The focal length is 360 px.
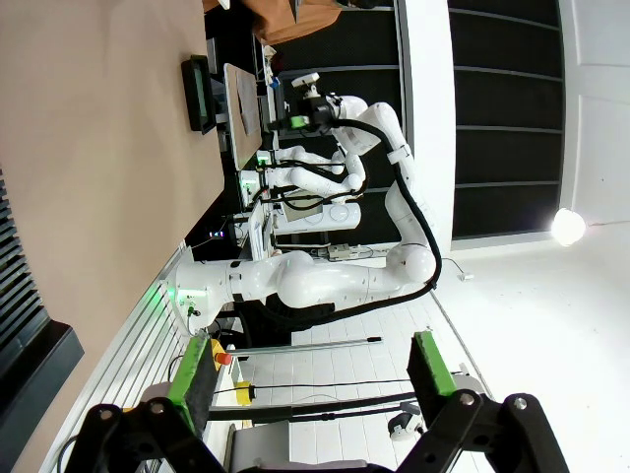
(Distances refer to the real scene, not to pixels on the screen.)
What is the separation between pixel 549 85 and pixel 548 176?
1.480 m

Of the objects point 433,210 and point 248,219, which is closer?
point 248,219

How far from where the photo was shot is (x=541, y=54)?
405.4 cm

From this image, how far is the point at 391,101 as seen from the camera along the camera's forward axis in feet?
14.814

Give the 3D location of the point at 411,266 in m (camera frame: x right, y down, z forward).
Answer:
(0.241, 0.061, 0.863)

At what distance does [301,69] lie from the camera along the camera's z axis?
4.353 m

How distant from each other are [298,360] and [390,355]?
939 mm

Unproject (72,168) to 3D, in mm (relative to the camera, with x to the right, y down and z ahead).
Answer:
(-264, -80, 320)

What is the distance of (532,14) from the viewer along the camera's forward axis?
3795mm

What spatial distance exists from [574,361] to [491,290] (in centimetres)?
155.1

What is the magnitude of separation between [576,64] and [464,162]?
249.6 centimetres

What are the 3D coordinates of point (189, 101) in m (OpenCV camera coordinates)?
(-0.280, -0.315, 0.724)

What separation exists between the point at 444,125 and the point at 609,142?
248.9 cm

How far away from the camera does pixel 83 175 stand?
343 millimetres

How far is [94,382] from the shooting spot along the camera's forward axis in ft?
1.646

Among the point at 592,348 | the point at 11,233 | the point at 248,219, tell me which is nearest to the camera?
the point at 11,233

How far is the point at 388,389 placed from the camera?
119.85 inches

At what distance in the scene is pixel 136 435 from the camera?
0.088m

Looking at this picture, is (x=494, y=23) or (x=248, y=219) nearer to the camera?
(x=248, y=219)

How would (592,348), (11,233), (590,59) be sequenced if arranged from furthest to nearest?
(590,59) → (592,348) → (11,233)

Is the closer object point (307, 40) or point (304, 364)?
point (304, 364)

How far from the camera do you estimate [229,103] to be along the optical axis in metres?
1.757

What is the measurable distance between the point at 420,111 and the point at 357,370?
3278 mm
